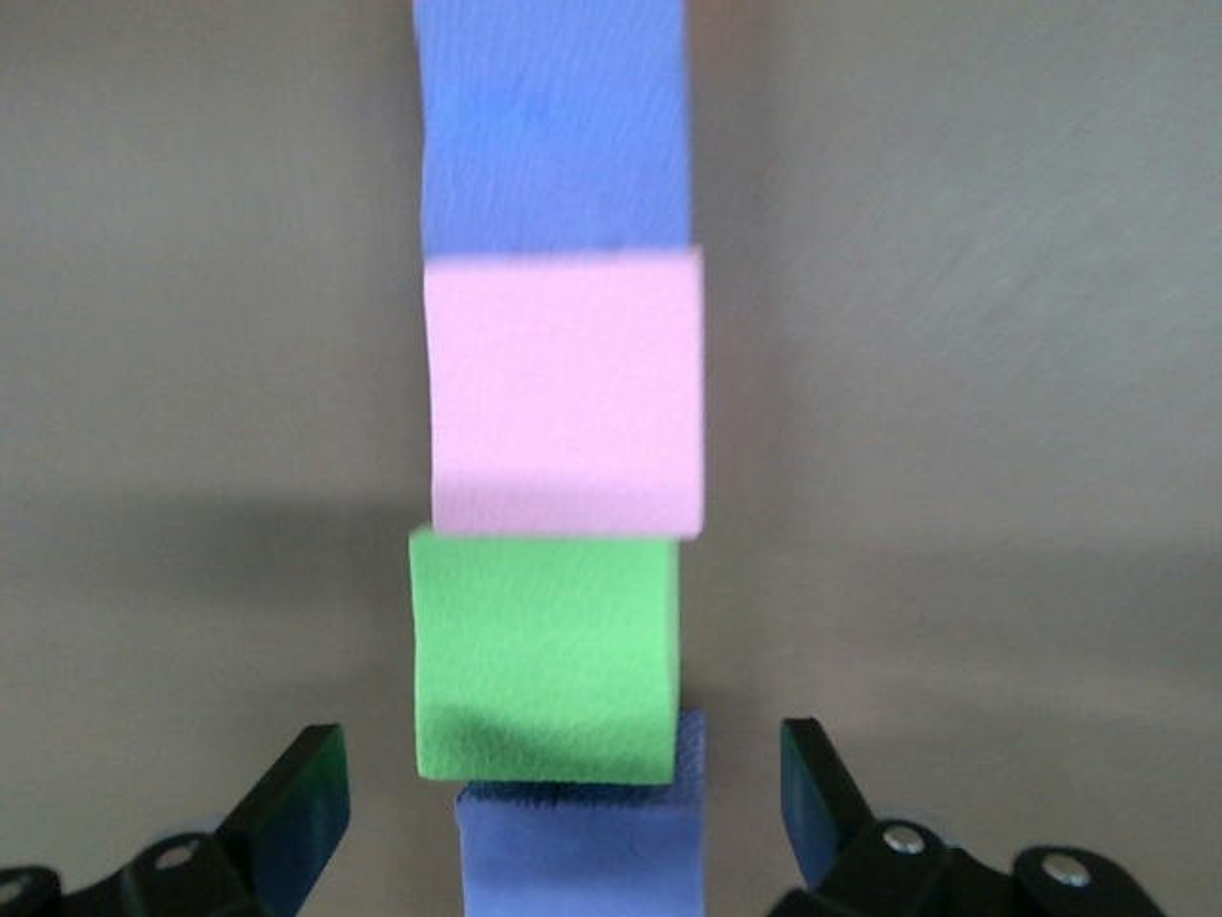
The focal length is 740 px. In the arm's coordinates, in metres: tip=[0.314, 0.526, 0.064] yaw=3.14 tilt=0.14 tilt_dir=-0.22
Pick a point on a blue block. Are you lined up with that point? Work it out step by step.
Blue block: pixel (577, 849)
Where the gripper would land: (572, 718)
Offset right in the picture ≈ 0.000 m
Offset up in the picture ≈ -0.034 m
Picture right, in the arm's axes = (cos(yaw), sin(yaw)) = (cos(3.14), sin(3.14)) = (-1.000, 0.002)
Picture up, in the arm's axes = (-sin(yaw), cos(yaw)) = (-0.002, -1.000)
Move = offset right × picture right + offset up × picture up = 0.000 × (-1.000, 0.002) + (-0.034) × (-0.002, -1.000) = (0.000, 0.034) m
New position = tip + move = (0.314, 0.526) + (0.000, 0.034) = (0.314, 0.560) m
Length of the move = √(0.000² + 0.034²) = 0.034 m
Lined up (within 0.02 m)? 0.034 ≥ 0.02, so no
